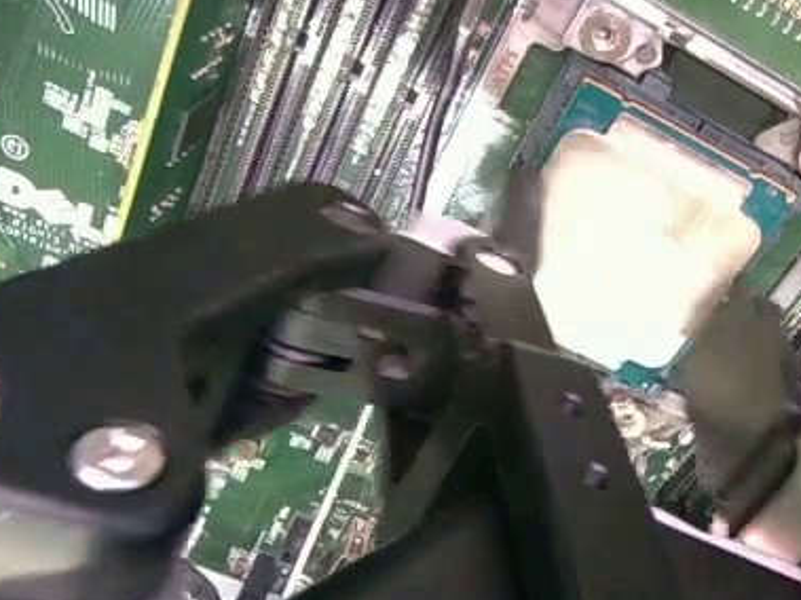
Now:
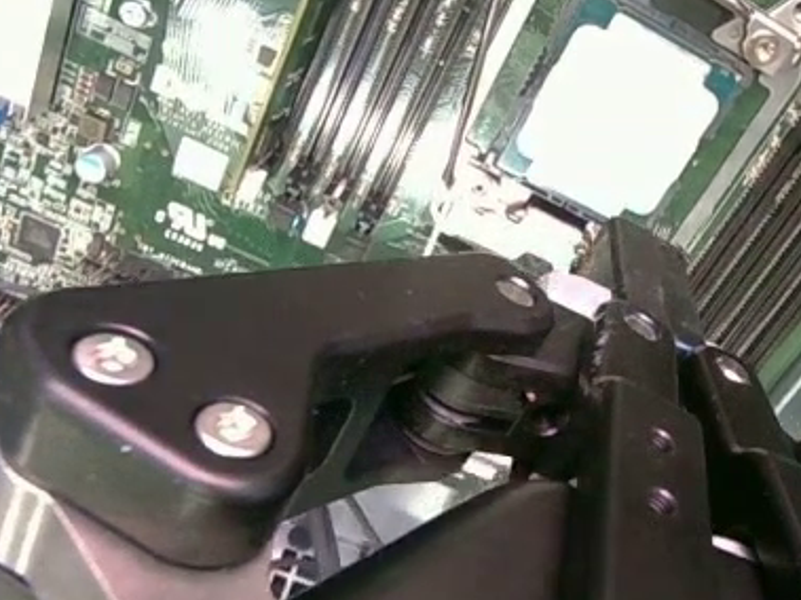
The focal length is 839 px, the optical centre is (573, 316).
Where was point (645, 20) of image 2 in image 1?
[661, 121]
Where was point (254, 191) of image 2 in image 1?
hidden
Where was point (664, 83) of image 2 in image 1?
[685, 213]
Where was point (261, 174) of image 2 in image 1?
hidden
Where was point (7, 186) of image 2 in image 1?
out of view
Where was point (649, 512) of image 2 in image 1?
on the gripper
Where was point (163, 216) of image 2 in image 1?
hidden
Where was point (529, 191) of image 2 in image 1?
hidden
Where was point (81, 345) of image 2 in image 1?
on the gripper
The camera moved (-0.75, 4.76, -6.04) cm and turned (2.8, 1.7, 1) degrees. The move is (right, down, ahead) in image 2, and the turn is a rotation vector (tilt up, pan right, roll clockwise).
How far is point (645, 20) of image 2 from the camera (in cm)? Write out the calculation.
In image 1: (661, 121)
Lens distortion: small
Without the rotation = (661, 121) rotated by (-2.8, -1.7, -1) degrees = (632, 163)
Disparity in y = 163 - 20 = 143 px
Pixels from centre = 163 - 316 = -153 px
Depth = (focal length * move down - pixels from centre * move ahead) / disparity = (839 * 4.76 - (-153) * (-6.04)) / 143 = (3993.64 - 924.12) / 143 = 3069.52 / 143 = 21.5 cm
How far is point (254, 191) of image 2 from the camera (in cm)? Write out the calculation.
In image 1: hidden, so can't triangulate
Depth by eye ≈ 21.8 cm
